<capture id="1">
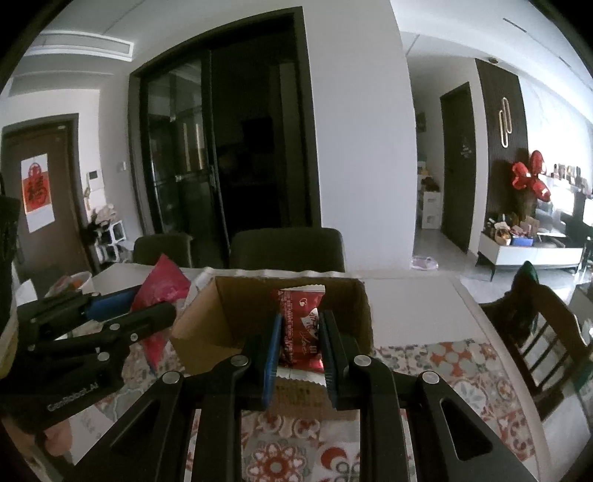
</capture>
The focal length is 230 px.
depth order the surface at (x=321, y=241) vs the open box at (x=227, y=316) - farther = the surface at (x=321, y=241)
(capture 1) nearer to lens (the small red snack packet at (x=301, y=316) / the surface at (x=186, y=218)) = the small red snack packet at (x=301, y=316)
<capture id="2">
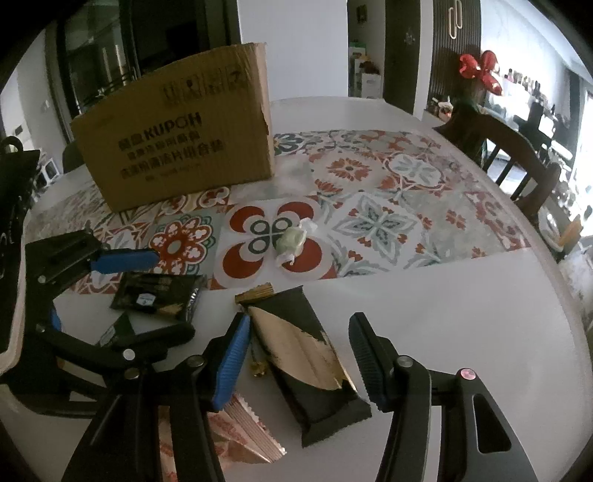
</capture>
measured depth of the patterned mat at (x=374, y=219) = 7.7 in
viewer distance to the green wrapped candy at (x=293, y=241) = 6.6 in
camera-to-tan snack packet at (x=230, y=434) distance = 2.8 in
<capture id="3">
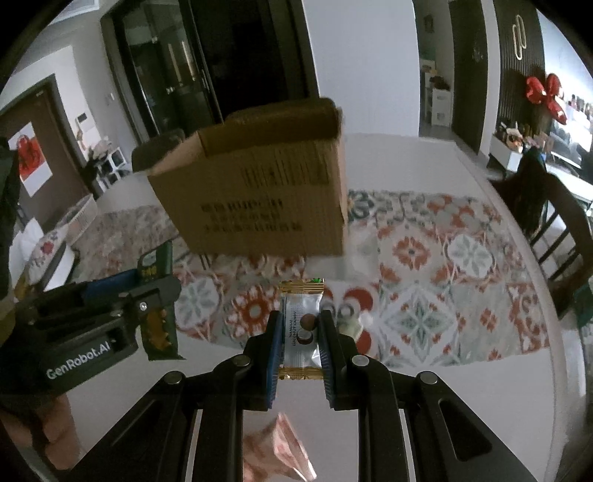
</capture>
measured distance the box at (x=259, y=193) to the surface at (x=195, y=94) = 66.0 in
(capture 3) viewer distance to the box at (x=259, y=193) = 8.8 in
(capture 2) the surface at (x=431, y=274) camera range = 6.1 in
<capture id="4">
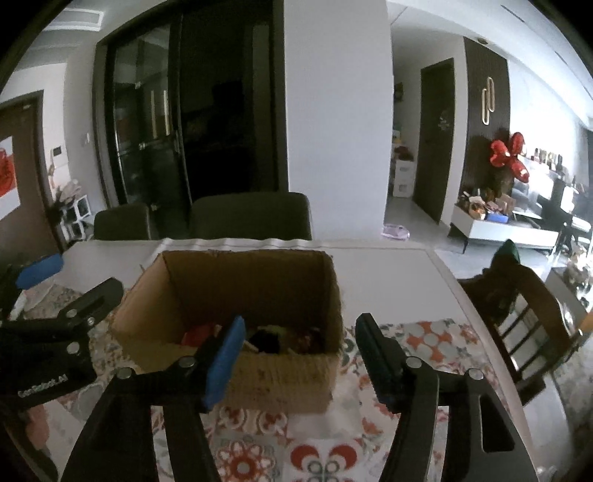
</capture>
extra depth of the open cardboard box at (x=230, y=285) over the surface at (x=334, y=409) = 2.4 in
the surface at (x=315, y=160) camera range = 48.0 in
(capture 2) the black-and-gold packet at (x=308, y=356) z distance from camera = 4.3 in
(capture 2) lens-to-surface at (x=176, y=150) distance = 7.6 in
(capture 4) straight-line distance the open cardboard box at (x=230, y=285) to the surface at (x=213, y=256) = 2.0 in
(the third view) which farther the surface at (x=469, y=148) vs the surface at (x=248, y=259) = the surface at (x=469, y=148)
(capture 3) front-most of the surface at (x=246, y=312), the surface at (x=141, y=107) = the surface at (x=246, y=312)
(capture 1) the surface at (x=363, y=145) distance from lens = 46.2 in
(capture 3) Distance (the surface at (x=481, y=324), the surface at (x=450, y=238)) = 5.3 in
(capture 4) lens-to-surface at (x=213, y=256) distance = 11.0 in
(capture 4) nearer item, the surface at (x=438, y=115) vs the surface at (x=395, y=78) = the surface at (x=438, y=115)
